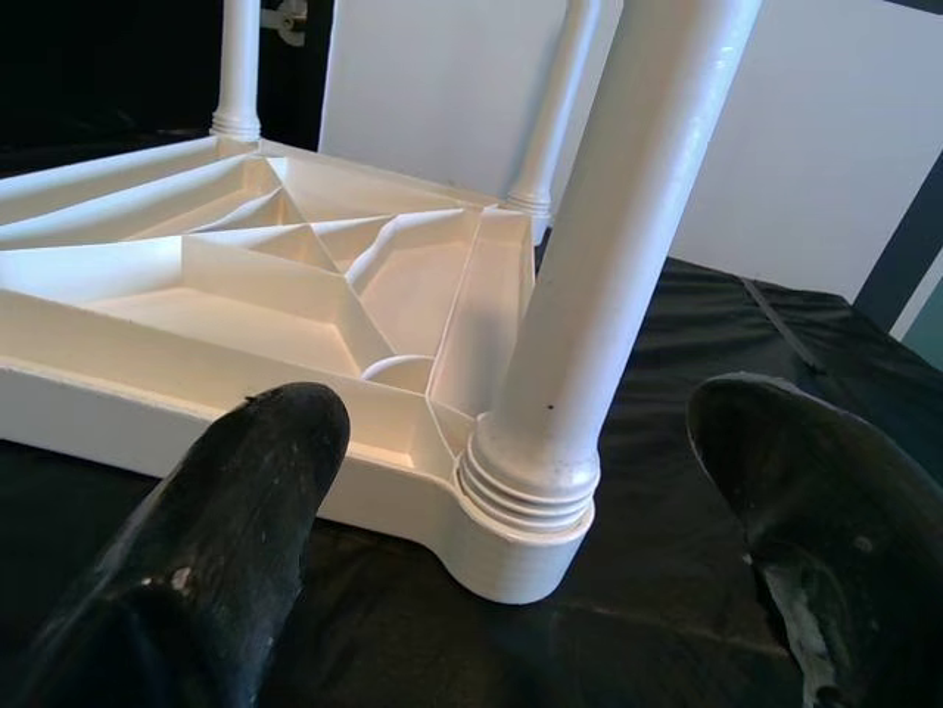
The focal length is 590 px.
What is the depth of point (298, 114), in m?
0.82
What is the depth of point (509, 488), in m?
0.21
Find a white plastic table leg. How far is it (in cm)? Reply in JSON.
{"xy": [528, 472], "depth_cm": 20.3}
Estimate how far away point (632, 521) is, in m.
0.28
